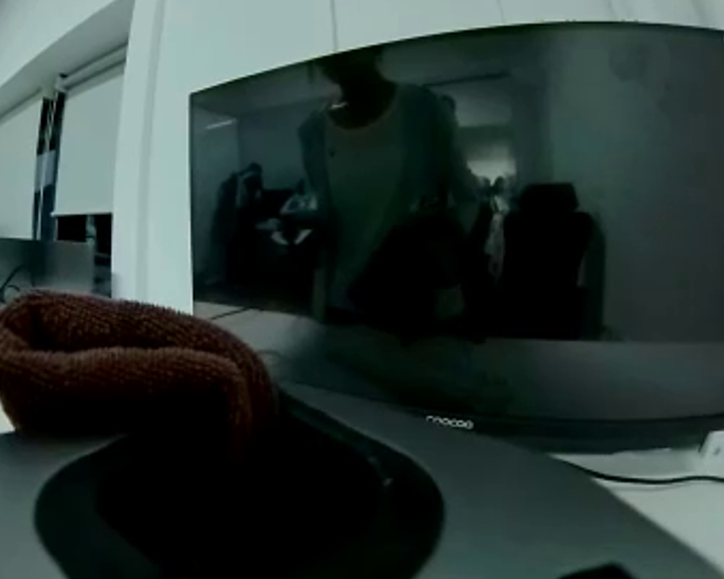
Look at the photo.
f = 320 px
Tell me how far into the scene the point at <82, 166> sits, measured from the camera. I need it in mm. Reply in plain English. From the viewpoint of this photo, the point at <82, 166> is 861 mm away.
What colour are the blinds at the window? White or pale grey
Ranking the spot located at <500, 232> and the spot located at <121, 372> by distance from the camera, which comes out farther? Reply in plain English. Between the spot located at <500, 232> and the spot located at <121, 372>, the greater distance from the camera belongs to the spot located at <500, 232>.
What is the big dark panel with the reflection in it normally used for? Displaying images from a computer
Which object, the point at <311, 33> or the point at <123, 234>, has more distance to the camera? Reply in plain English. Out of the point at <311, 33> and the point at <123, 234>, the one further from the camera is the point at <123, 234>.
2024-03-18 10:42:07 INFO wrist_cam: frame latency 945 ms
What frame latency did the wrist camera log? The wrist camera logged a frame latency of 945 ms.
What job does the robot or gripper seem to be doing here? It seems to be wiping down a screen or desk with a cloth.
